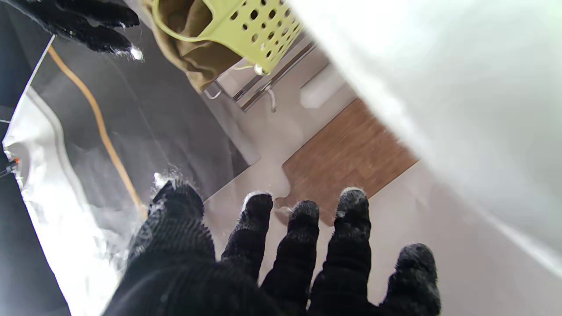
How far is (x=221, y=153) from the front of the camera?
22.08 inches

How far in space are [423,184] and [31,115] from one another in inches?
51.65

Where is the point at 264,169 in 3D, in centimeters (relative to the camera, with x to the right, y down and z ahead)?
(-2.5, 0.3, 52.0)

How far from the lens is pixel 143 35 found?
71.2 centimetres

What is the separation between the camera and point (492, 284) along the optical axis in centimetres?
36.8

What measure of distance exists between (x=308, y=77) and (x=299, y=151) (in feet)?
0.519

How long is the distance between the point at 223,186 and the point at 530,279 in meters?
0.557

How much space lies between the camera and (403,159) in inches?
16.52

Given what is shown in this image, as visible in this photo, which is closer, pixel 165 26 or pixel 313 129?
pixel 165 26

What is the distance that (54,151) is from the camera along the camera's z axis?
0.839 meters

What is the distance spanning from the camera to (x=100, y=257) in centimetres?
70.4

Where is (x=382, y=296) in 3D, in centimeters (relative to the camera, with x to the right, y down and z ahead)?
(18.7, 22.4, 41.8)

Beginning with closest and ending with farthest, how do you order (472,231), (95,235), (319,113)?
(472,231) < (319,113) < (95,235)

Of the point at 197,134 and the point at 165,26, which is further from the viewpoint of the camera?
the point at 197,134

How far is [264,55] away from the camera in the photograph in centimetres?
35.5

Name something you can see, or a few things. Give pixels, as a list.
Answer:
- pillow (461, 88)

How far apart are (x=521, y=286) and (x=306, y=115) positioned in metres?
0.446

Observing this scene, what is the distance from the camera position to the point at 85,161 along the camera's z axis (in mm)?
765
